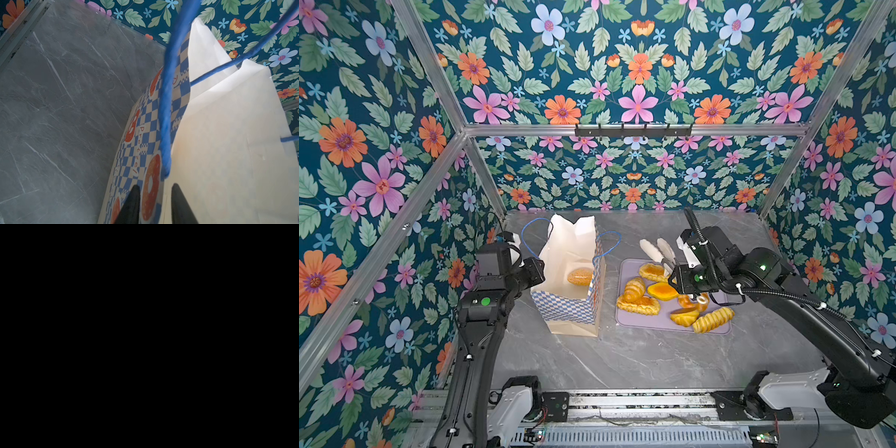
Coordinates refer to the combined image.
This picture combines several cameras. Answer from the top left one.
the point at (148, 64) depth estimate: 473 millimetres
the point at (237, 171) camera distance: 184 millimetres
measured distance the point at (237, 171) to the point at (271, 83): 122 millimetres
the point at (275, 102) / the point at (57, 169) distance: 390 millimetres
